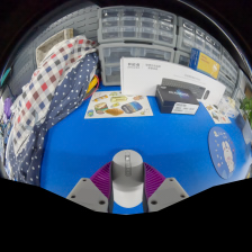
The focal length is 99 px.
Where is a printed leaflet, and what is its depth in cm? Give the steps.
Pixel: (118, 106)
Edges: (88, 105), (149, 102)
Apparent span = √((149 - 88)² + (105 - 102)²) = 61 px
Actual span ≈ 21.0 cm
Depth = focal length × actual span / apparent span = 99 × 21.0 / 61 = 34.1 cm
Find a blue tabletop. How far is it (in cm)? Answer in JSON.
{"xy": [169, 135], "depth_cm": 24.3}
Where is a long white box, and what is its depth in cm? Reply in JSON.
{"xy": [158, 73], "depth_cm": 28.0}
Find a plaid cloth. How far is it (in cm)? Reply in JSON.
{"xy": [51, 90], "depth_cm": 20.9}
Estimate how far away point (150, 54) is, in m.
0.278
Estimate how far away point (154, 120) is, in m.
0.276
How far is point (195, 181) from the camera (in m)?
0.158
